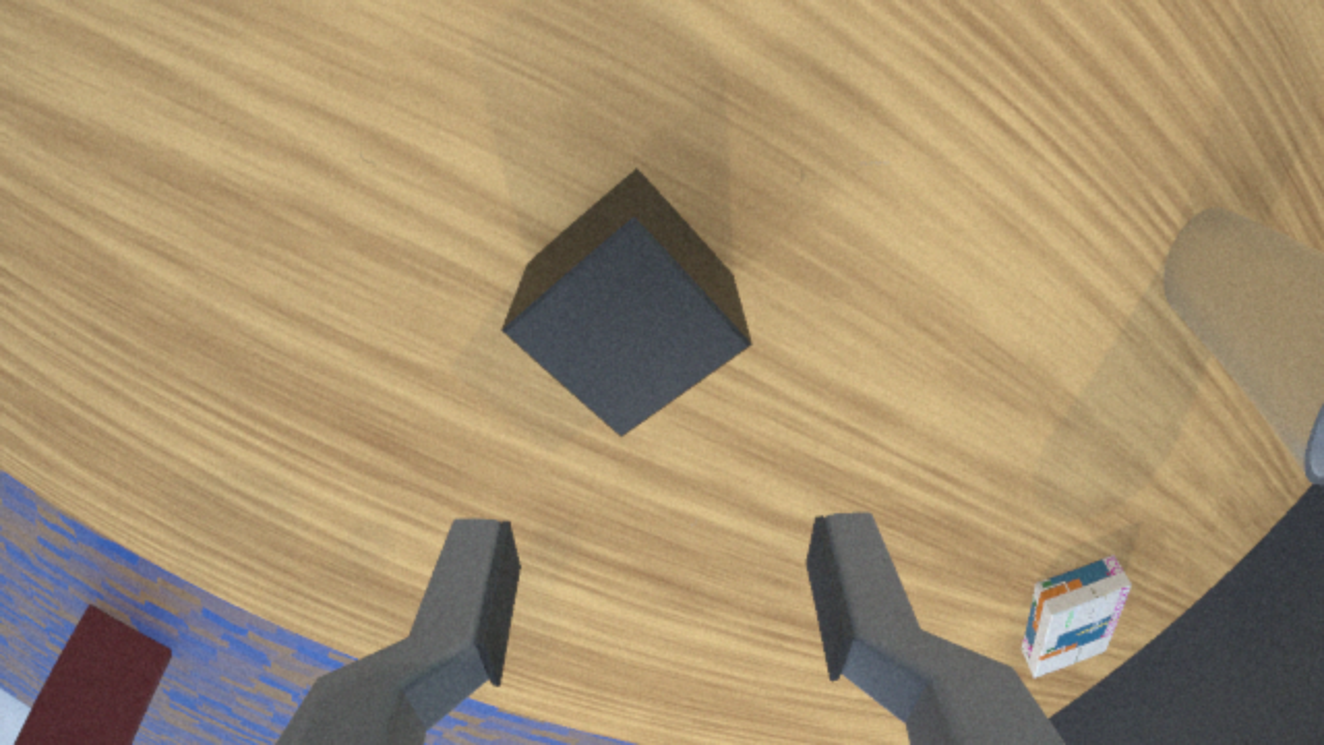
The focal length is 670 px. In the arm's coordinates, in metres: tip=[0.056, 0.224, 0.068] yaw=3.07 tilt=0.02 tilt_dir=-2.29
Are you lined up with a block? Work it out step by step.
Block: pixel (627, 307)
Going straight down, the gripper lands at: (657, 356)
Offset right in the image ~ -0.007 m
Offset up in the image ~ 0.014 m
Image right, in the arm's axes = (cos(yaw), sin(yaw)) = (cos(3.07), sin(3.07)) = (-0.997, 0.072)
Image up, in the arm's axes = (-sin(yaw), cos(yaw)) = (-0.072, -0.997)
Move = offset right * image right + offset up * image up = -0.007 * (-0.997, 0.072) + 0.014 * (-0.072, -0.997) = (0.006, -0.014) m
Goal = tip + move = (0.056, 0.224) + (0.006, -0.014) = (0.062, 0.210) m
Length of the move = sqrt(0.006**2 + (-0.014)**2) = 0.015 m
Lined up (within 0.02 m)? 0.015 < 0.02, so yes
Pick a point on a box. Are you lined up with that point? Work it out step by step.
Box: pixel (1074, 615)
Going straight down, the gripper lands at: (657, 356)
Offset right in the image ~ 0.204 m
Offset up in the image ~ -0.167 m
Image right, in the arm's axes = (cos(yaw), sin(yaw)) = (cos(3.07), sin(3.07)) = (-0.997, 0.072)
Image up, in the arm's axes = (-sin(yaw), cos(yaw)) = (-0.072, -0.997)
Move = offset right * image right + offset up * image up = 0.204 * (-0.997, 0.072) + (-0.167) * (-0.072, -0.997) = (-0.191, 0.181) m
Goal = tip + move = (0.056, 0.224) + (-0.191, 0.181) = (-0.135, 0.405) m
Length of the move = sqrt((-0.191)**2 + 0.181**2) = 0.263 m
Lined up (within 0.02 m)? 0.263 >= 0.02, so no
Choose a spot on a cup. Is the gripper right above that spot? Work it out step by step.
Cup: pixel (1258, 319)
Going straight down, the gripper lands at: (657, 356)
Offset right in the image ~ 0.183 m
Offset up in the image ~ 0.017 m
Image right, in the arm's axes = (cos(yaw), sin(yaw)) = (cos(3.07), sin(3.07)) = (-0.997, 0.072)
Image up, in the arm's axes = (-sin(yaw), cos(yaw)) = (-0.072, -0.997)
Move = offset right * image right + offset up * image up = 0.183 * (-0.997, 0.072) + 0.017 * (-0.072, -0.997) = (-0.184, -0.004) m
Goal = tip + move = (0.056, 0.224) + (-0.184, -0.004) = (-0.128, 0.220) m
Length of the move = sqrt((-0.184)**2 + (-0.004)**2) = 0.184 m
Lined up (within 0.02 m)? 0.184 >= 0.02, so no
